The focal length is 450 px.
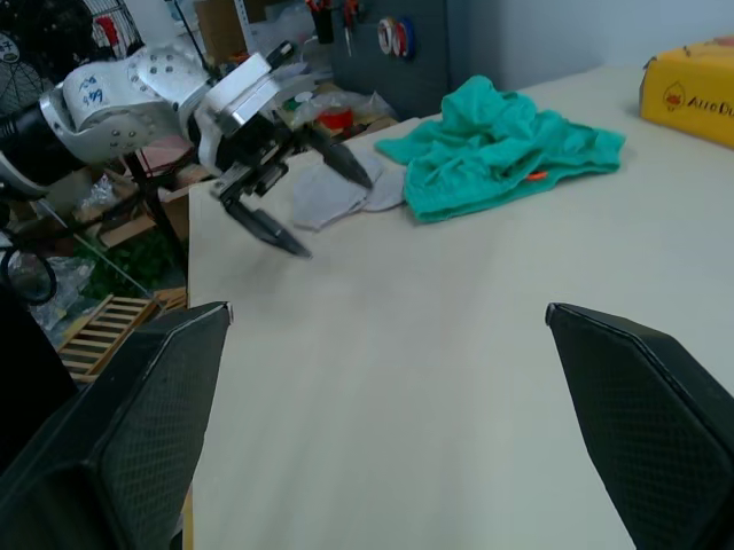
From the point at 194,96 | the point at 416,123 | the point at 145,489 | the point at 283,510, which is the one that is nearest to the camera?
the point at 145,489

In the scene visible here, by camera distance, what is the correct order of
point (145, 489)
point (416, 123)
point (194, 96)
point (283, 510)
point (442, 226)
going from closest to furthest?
point (145, 489) < point (283, 510) < point (194, 96) < point (442, 226) < point (416, 123)

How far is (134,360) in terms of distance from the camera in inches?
2.64

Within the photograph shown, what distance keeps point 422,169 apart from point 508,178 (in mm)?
91

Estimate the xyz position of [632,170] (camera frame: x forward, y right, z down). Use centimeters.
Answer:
(47.2, 28.4, -10.8)

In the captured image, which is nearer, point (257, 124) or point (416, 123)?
point (257, 124)

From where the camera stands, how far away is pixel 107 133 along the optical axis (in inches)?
13.27

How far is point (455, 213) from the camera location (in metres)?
0.458

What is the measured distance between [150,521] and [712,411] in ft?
0.259

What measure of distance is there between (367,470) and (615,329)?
0.197 m

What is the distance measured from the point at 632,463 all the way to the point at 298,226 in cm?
45.3

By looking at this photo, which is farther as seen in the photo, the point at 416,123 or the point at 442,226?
the point at 416,123

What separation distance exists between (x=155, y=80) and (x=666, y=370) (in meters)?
0.360

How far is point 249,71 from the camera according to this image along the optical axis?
0.897 ft

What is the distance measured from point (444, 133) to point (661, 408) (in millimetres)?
546

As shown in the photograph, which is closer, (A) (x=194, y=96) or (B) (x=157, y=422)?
(B) (x=157, y=422)

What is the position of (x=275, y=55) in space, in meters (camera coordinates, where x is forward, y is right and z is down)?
(0.285, -0.057, -0.138)

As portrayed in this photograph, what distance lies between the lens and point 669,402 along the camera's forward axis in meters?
0.063

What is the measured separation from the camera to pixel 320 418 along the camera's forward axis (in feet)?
0.920

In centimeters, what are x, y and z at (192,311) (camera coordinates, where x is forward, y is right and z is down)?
(9.0, -3.5, 0.8)

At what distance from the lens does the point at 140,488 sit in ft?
0.198

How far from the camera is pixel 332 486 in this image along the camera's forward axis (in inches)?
9.45

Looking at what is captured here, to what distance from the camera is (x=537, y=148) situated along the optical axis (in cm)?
47.0
